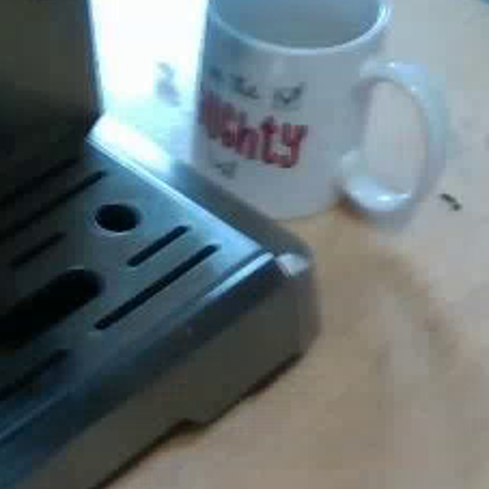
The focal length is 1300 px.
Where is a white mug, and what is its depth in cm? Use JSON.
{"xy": [291, 65], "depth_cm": 54.0}
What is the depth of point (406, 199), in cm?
58.3
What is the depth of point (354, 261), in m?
0.584
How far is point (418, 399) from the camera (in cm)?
52.5
